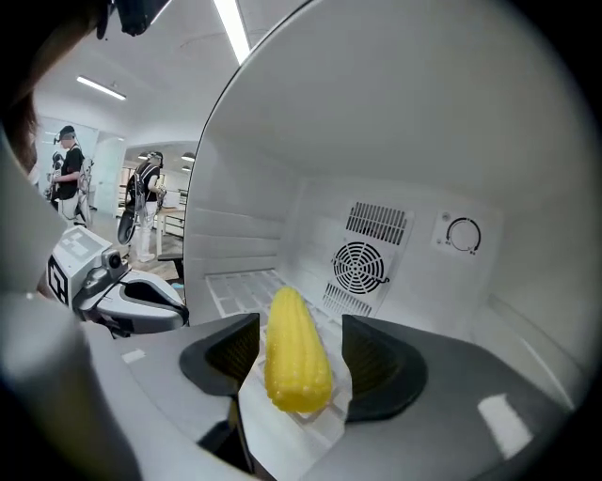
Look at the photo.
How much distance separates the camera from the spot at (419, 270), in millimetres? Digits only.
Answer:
160
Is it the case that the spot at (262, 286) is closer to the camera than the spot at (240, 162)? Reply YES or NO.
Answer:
NO
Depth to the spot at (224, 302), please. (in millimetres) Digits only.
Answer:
179
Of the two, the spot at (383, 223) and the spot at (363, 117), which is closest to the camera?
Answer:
spot at (363, 117)
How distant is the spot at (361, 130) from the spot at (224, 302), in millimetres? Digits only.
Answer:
264
